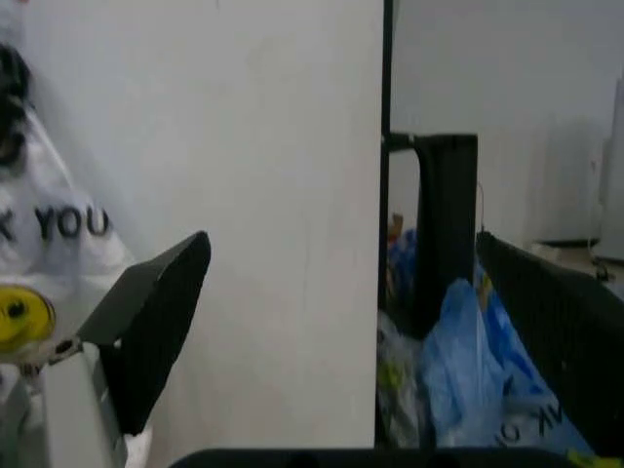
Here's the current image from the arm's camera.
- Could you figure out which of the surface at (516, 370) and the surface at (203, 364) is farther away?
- The surface at (516, 370).
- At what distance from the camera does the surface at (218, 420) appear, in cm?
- 49.6 centimeters.
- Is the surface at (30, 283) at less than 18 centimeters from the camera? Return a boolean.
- False
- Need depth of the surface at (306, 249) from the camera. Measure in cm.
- 49.7 centimeters.
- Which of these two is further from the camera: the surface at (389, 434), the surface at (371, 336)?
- The surface at (389, 434).
